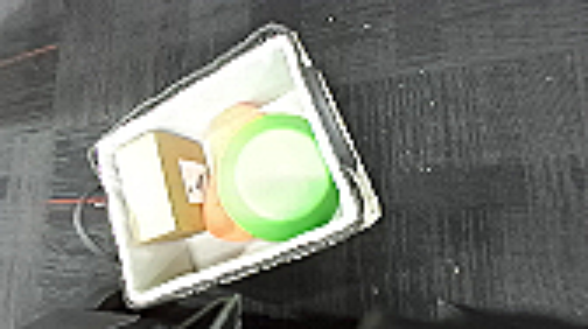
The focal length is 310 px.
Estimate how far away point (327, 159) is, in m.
0.366
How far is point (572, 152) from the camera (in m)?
0.406
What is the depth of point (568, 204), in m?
0.402
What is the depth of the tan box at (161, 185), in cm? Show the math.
Physical size ≈ 17.1 cm
Endpoints: (161, 134), (161, 239)
Apparent size = 239 − 134 = 105 px
Distance = focal length × physical size / apparent size = 310 × 17.1 / 105 = 50.5 cm
